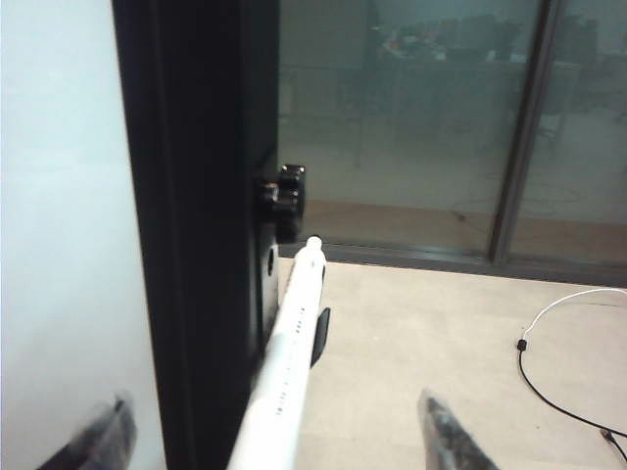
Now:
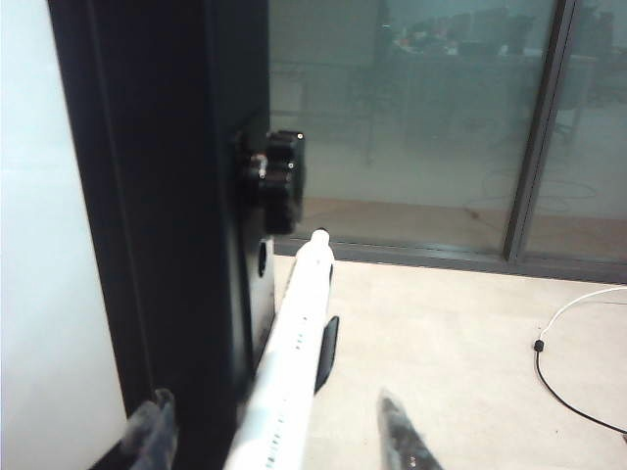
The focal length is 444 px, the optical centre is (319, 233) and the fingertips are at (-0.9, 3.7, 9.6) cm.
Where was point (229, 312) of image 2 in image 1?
[248, 302]
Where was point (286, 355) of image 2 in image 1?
[289, 336]
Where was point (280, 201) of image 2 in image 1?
[287, 219]
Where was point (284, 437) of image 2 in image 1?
[289, 395]
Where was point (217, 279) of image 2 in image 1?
[242, 276]
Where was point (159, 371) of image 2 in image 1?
[191, 347]
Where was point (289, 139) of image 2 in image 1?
[294, 173]
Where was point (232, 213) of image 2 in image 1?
[252, 228]
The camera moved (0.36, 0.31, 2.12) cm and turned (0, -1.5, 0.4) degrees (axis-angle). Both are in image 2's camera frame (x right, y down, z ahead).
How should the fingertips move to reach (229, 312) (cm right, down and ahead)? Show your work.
Match in image 1: (248, 302)
Lens distortion: small
With the camera's turn undone = (248, 302) rotated by (0, 1.5, -0.4) degrees = (260, 302)
Shift in x = 260 − 229 = 31 px
Pixels from centre = 260 − 319 = -59 px
Depth = (focal length × move right − pixels from centre × move ahead) ÷ shift = (444 × 0.36 − (-59) × 2.12) ÷ 31 = (159.84 − (-125.08)) ÷ 31 = 284.92 ÷ 31 = 9.2 cm
Right of the camera = (x − centre x) × depth ÷ focal length = (229 − 319) × 9.2 ÷ 444 = -1.9 cm
Down from the camera = (y − centre y) × depth ÷ focal length = (312 − 233) × 9.2 ÷ 444 = 1.6 cm
From the fingertips = (right, down, depth) − fingertips = (-1.9, 1.6, 9.2) − (-0.9, 3.7, 9.6) = (-1.0, -2.1, -0.4) cm
Between the fingers? no
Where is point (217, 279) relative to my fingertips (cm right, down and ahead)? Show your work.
Match in image 1: (242, 276)
Lens distortion: small
With the camera's turn undone = (242, 276) rotated by (0, 1.5, -0.4) degrees = (254, 276)
Shift in x = 254 − 217 = 37 px
Pixels from centre = 254 − 319 = -65 px
Depth = (focal length × move right − pixels from centre × move ahead) ÷ shift = (444 × 0.36 − (-65) × 2.12) ÷ 37 = (159.84 − (-137.8)) ÷ 37 = 297.64 ÷ 37 = 8.0 cm
Right of the camera = (x − centre x) × depth ÷ focal length = (217 − 319) × 8.0 ÷ 444 = -1.8 cm
Down from the camera = (y − centre y) × depth ÷ focal length = (279 − 233) × 8.0 ÷ 444 = 0.8 cm
From the fingertips = (right, down, depth) − fingertips = (-1.8, 0.8, 8.0) − (-0.9, 3.7, 9.6) = (-0.9, -2.9, -1.6) cm
Between the fingers? no
